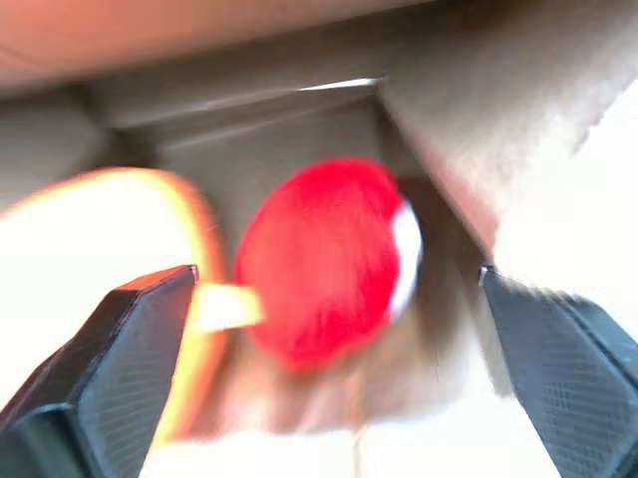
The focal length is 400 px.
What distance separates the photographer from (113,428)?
0.210 feet

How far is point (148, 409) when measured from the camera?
7.6 cm

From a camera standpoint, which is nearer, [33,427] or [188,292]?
[33,427]

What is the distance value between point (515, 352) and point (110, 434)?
81 mm

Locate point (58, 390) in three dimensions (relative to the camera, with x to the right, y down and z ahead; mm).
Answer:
(-38, 23, 58)

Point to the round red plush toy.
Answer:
(325, 259)

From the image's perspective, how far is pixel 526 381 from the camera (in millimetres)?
83

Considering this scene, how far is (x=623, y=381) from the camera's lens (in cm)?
5.8

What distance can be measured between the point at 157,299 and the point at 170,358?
16mm

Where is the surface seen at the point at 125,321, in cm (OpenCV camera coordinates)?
(-3.3, 1.5, 6.9)

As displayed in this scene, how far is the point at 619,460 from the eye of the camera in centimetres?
6.3

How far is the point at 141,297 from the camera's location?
0.076 meters

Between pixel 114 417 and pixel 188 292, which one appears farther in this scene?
pixel 188 292

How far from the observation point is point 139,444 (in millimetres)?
72

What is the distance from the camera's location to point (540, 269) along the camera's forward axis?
8.3 cm

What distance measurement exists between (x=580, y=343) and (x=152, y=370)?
0.259ft
